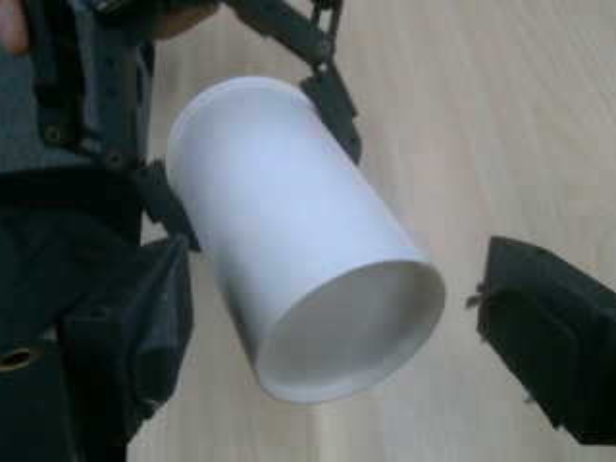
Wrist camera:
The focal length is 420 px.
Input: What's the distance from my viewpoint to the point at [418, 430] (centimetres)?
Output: roughly 18.8cm
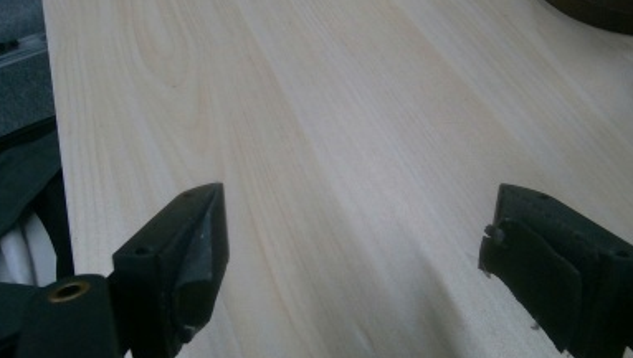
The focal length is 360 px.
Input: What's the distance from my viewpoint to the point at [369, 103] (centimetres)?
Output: roughly 17.2cm
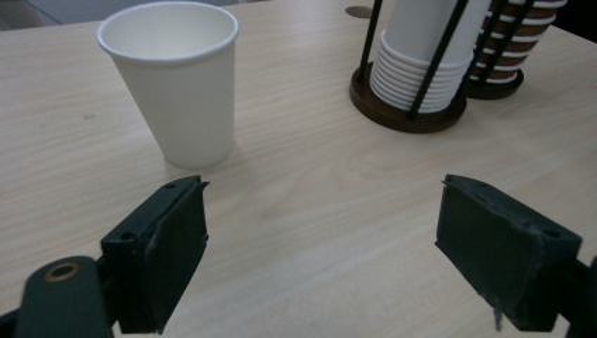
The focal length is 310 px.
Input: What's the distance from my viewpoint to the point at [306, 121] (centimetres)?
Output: roughly 26.6cm
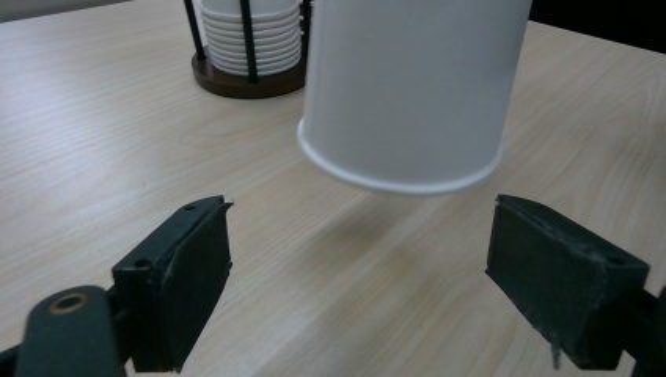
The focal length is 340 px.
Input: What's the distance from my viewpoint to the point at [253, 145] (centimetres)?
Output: roughly 22.4cm
